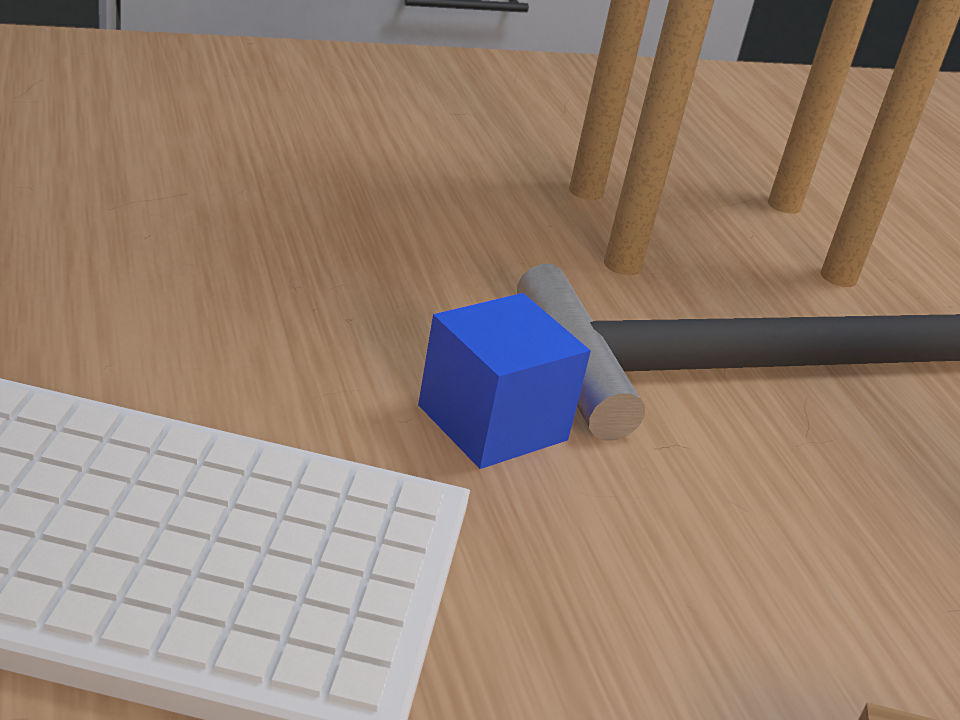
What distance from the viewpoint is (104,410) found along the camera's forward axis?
1.620 ft

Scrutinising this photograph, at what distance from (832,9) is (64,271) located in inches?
17.93

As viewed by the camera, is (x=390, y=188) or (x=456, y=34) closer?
(x=390, y=188)

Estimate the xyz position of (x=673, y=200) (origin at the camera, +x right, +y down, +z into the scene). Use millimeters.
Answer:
(121, -100, 779)

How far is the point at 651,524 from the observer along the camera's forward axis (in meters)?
0.517

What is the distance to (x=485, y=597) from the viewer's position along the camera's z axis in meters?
0.466

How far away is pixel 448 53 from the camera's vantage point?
0.926m

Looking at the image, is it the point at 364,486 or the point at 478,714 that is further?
the point at 364,486

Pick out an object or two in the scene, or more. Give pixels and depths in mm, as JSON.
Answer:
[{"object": "block", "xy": [502, 378], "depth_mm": 503}]

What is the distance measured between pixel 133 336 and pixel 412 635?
22.2 centimetres

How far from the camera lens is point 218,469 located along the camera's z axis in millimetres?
476

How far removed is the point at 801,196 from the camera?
0.785 metres

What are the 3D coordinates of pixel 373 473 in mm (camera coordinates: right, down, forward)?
(-42, 45, 488)

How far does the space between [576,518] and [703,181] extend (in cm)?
36.5

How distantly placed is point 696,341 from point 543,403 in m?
0.110

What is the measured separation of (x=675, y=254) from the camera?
2.359 ft

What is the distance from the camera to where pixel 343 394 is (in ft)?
1.825
